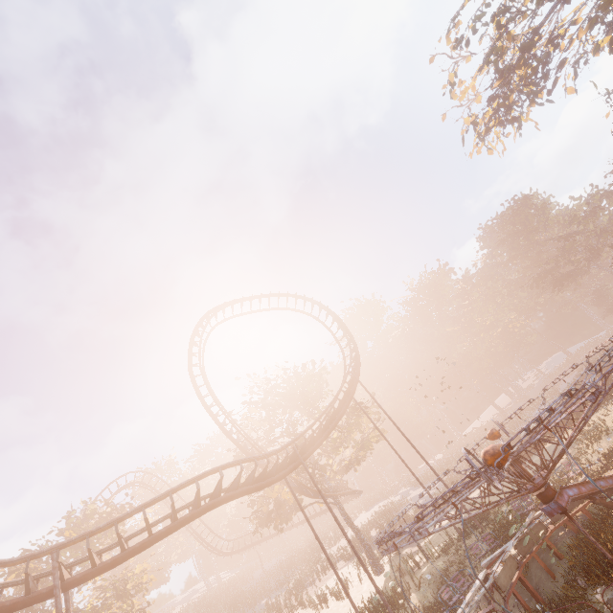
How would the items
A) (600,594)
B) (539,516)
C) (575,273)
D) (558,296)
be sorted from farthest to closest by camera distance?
(558,296) → (575,273) → (539,516) → (600,594)

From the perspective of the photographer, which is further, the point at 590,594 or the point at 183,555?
the point at 183,555

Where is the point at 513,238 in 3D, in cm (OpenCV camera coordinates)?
(3704, -1206, 5475)

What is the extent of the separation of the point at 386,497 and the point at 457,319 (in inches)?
1477

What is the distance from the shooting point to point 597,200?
49906 millimetres

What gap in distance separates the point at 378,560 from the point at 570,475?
20312mm

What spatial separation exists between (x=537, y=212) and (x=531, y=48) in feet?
136

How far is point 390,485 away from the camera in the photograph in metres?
55.7

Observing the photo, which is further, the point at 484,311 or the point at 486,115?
the point at 484,311

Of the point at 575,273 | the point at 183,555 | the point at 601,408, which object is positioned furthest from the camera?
the point at 183,555

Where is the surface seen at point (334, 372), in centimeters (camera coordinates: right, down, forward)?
(636, 1477, 6900)

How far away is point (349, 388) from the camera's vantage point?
2253cm

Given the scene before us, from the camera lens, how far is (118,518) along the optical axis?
35.9ft

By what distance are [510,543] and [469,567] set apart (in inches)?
153

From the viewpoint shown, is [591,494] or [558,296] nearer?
[591,494]

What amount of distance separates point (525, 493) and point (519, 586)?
6.63m

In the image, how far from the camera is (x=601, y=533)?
9.20 meters

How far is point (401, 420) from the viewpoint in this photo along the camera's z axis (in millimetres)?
67250

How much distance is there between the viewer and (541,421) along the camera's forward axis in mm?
6031

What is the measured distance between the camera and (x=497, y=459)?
237 inches

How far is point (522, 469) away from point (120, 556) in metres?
13.9

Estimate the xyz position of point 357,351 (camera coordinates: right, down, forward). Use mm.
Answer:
(4292, 3811, 25672)

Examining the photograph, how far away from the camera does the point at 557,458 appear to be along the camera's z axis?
7.93 meters
